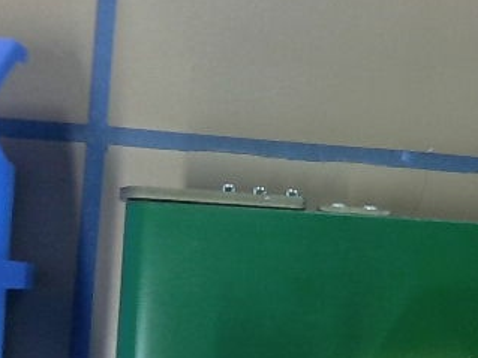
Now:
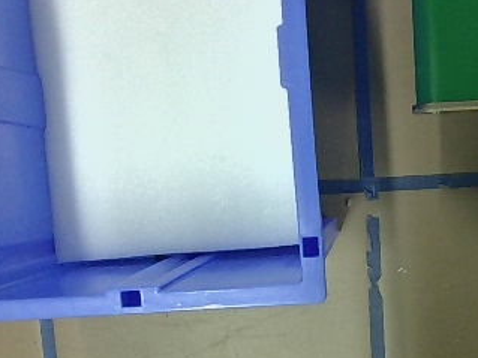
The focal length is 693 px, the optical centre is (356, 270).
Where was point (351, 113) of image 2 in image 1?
out of view
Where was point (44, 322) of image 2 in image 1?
out of view
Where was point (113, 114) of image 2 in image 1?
out of view
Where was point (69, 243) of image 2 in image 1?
out of view
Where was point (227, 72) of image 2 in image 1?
out of view
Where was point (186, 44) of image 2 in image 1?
out of view
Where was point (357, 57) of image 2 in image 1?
out of view
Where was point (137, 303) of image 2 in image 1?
out of view
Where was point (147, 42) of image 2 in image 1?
out of view
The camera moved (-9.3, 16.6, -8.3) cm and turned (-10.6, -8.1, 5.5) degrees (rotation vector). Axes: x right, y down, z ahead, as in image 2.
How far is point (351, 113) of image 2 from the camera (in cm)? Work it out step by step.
Same point in image 1: out of view, so can't triangulate
Depth ≈ 47.7 cm
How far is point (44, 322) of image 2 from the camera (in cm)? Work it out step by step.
Same point in image 1: out of view, so can't triangulate
Depth ≈ 51.0 cm
